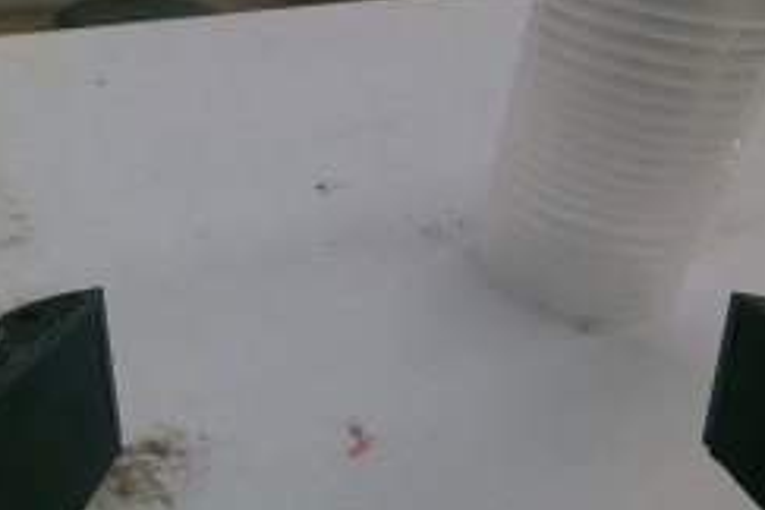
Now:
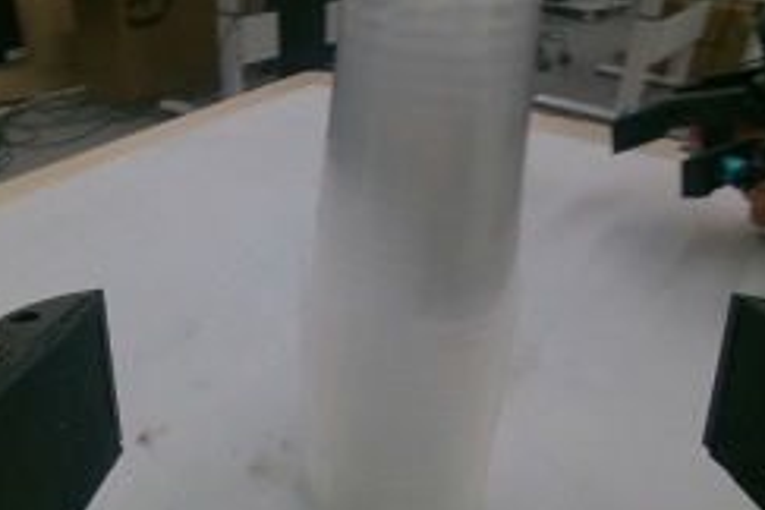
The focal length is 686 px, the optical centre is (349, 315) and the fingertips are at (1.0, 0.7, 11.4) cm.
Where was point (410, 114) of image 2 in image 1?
out of view
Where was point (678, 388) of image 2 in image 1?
out of view
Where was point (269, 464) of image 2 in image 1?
[442, 232]
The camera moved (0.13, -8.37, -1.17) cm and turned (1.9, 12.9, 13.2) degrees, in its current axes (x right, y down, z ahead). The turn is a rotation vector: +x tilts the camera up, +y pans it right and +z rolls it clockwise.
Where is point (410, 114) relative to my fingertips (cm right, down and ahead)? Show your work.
In image 1: out of view, so can't triangulate
Depth ≈ 17.2 cm
Right of the camera = (x − centre x) × depth ÷ focal length = (410 − 349) × 17.2 ÷ 686 = 1.5 cm
Down from the camera = (y − centre y) × depth ÷ focal length = (114 − 315) × 17.2 ÷ 686 = -5.0 cm
Offset = (right, down, depth) − fingertips = (1.5, -5.0, 17.2) − (1.0, 0.7, 11.4) = (0.5, -5.7, 5.8) cm
If I closed now, would that point be between the fingertips? no
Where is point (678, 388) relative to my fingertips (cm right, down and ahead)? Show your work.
In image 1: out of view, so can't triangulate
Depth ≈ 32.9 cm
Right of the camera ≈ 15.9 cm
Down from the camera ≈ 3.6 cm
Offset = (right, down, depth) − fingertips = (15.9, 3.6, 32.9) − (1.0, 0.7, 11.4) = (14.9, 2.9, 21.5) cm
If I closed now, would that point be between the fingertips? no
